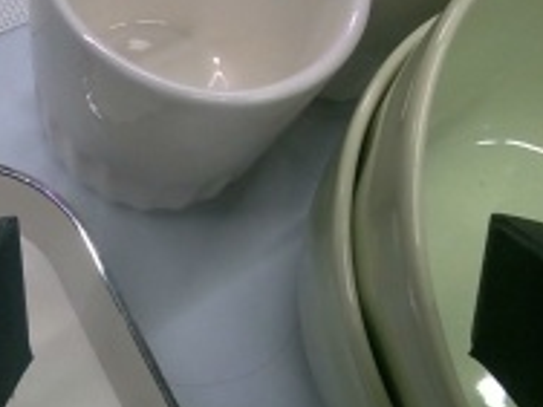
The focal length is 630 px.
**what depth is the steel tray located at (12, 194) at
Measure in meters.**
About 0.131 m

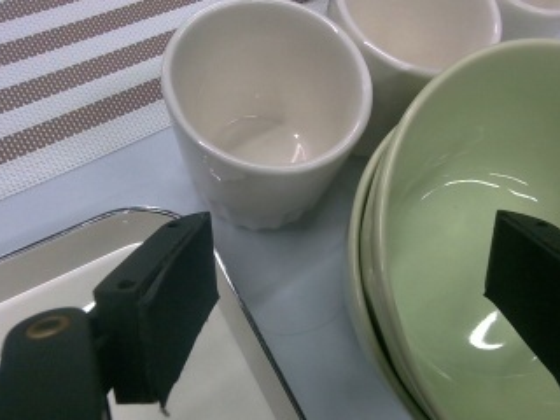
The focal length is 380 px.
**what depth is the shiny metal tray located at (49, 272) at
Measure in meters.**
About 0.145 m

